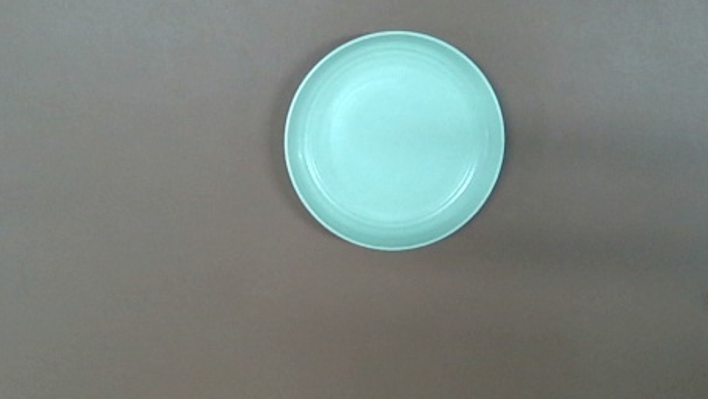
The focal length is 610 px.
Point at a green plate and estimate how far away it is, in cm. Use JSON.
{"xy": [392, 141], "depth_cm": 56.7}
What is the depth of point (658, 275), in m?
0.608
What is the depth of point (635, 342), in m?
0.625
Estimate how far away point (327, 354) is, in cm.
62.5
